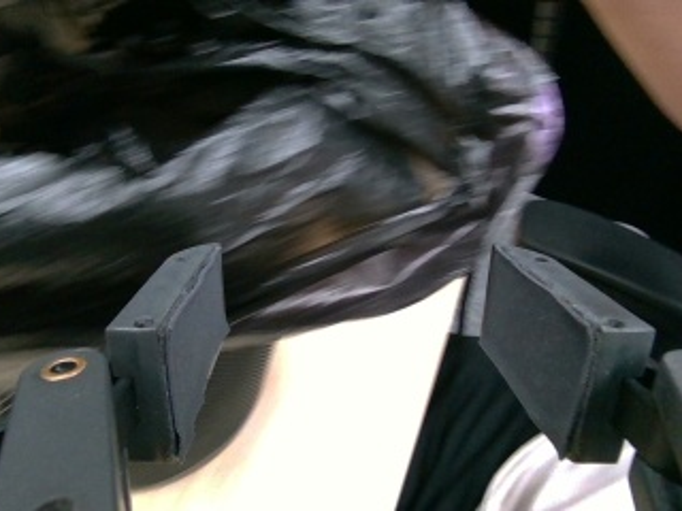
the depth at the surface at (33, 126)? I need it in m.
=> 0.139
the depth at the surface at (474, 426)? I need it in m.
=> 0.402
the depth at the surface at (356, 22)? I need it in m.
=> 0.146
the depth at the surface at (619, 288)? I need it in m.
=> 0.416
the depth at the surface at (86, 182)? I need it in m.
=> 0.136
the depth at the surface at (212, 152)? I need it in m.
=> 0.142
